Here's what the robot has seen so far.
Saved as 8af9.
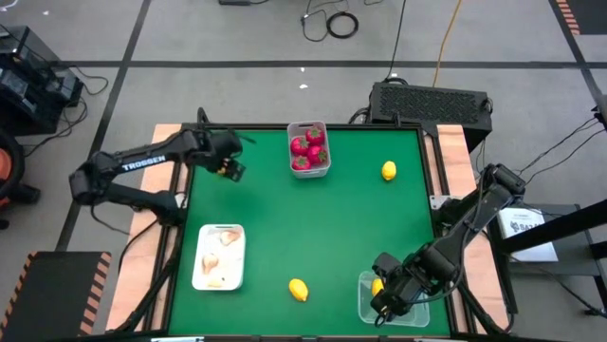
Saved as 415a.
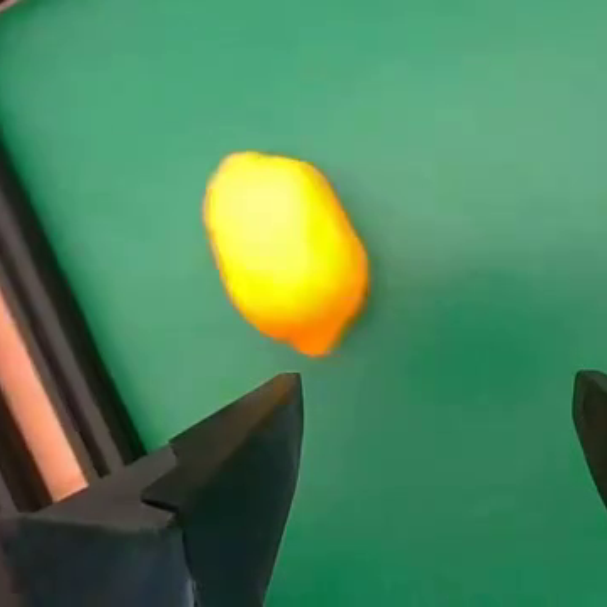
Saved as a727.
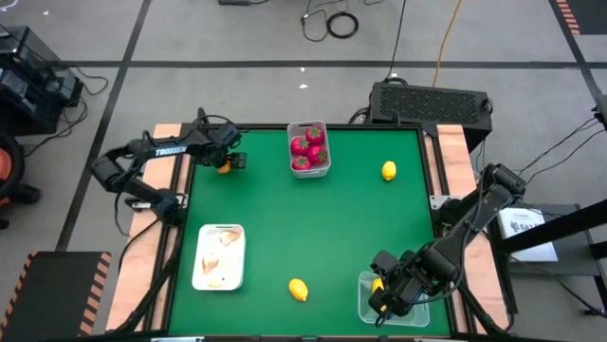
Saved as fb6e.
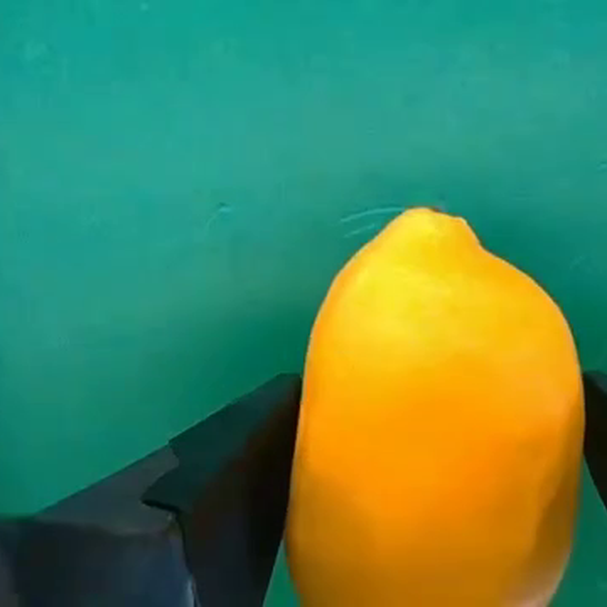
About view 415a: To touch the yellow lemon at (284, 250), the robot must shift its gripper 1.8 inches left, 0.4 inches up and 3.4 inches forward.
